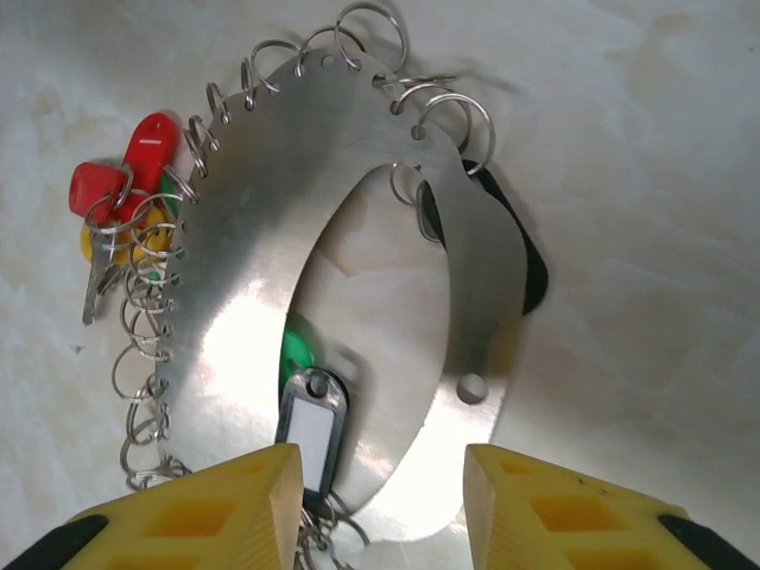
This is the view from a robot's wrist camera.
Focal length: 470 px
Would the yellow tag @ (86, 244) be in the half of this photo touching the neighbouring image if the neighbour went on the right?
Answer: no
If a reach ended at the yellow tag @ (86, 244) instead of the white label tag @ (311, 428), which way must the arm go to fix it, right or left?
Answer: right
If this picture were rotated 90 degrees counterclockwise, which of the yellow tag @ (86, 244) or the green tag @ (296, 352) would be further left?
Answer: the yellow tag
